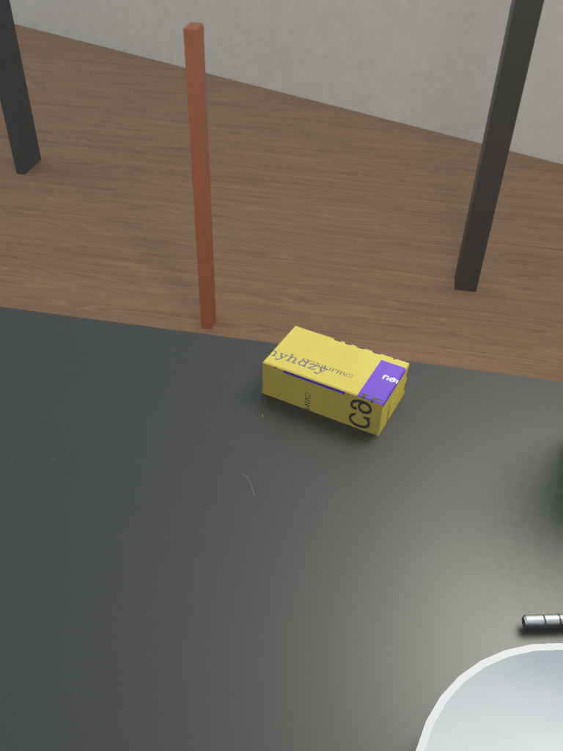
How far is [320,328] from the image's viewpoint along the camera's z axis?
6.918 feet

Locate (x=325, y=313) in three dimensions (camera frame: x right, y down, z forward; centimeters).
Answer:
(13.5, -18.8, 217.0)

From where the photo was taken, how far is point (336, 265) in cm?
239.0

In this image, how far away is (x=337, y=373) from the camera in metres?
0.448

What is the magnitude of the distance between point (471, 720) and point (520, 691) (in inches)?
1.06

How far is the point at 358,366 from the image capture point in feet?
1.491

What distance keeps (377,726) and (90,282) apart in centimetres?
211.6

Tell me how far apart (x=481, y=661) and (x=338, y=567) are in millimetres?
91

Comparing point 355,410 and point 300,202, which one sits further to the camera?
point 300,202

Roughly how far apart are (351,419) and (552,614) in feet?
0.529

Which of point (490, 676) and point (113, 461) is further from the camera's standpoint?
point (113, 461)

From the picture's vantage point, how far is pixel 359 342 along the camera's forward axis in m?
2.060

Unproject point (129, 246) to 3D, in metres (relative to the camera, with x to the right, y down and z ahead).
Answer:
(-0.523, -0.445, 2.455)

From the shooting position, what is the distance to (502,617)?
350mm

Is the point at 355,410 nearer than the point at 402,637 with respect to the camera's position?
No

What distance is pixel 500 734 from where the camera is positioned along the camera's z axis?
0.976 feet

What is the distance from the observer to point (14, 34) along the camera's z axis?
265.4 cm
